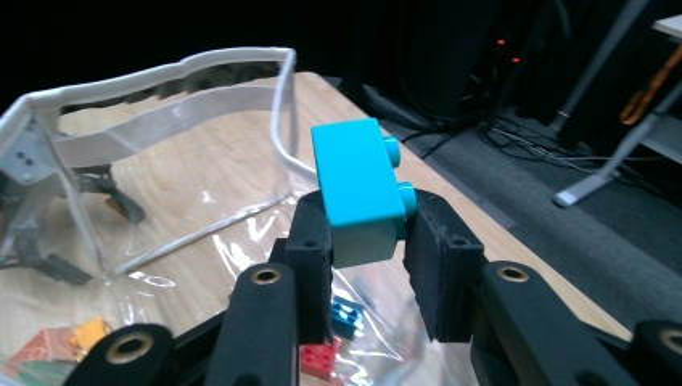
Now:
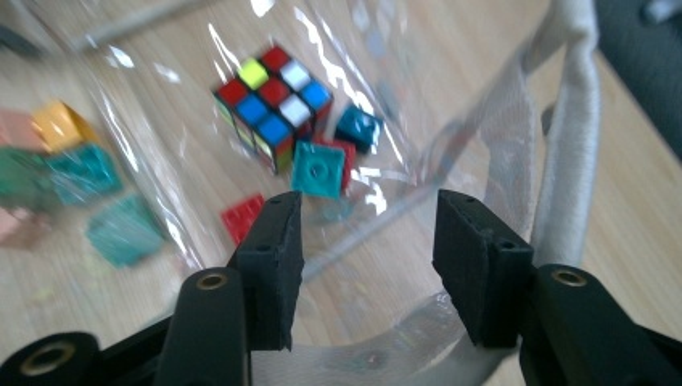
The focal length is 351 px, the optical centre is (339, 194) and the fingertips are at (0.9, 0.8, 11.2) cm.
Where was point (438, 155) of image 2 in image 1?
[410, 326]
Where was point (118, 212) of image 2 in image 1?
out of view
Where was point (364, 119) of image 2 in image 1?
[347, 308]
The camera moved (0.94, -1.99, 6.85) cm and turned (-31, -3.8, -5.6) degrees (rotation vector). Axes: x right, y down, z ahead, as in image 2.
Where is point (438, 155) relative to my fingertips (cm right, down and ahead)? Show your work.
Match in image 1: (410, 326)
Lens distortion: small, but the point shifts too little to triangulate reliably
Depth ≈ 27.5 cm
Right of the camera = (x - centre x) · depth / focal length = (438 - 339) · 27.5 / 351 = 7.8 cm
Down from the camera = (y - centre y) · depth / focal length = (155 - 194) · 27.5 / 351 = -3.1 cm
Offset = (right, down, depth) - fingertips = (7.8, -3.1, 27.5) - (0.9, 0.8, 11.2) = (6.9, -3.9, 16.3) cm
Between the fingers? no
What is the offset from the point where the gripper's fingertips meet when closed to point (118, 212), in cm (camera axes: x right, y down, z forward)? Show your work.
Match in image 1: out of view, so can't triangulate
Depth ≈ 22.5 cm
Right of the camera = (x - centre x) · depth / focal length = (118 - 339) · 22.5 / 351 = -14.2 cm
Down from the camera = (y - centre y) · depth / focal length = (212 - 194) · 22.5 / 351 = 1.2 cm
Offset = (right, down, depth) - fingertips = (-14.2, 1.2, 22.5) - (0.9, 0.8, 11.2) = (-15.1, 0.4, 11.3) cm
Between the fingers? no
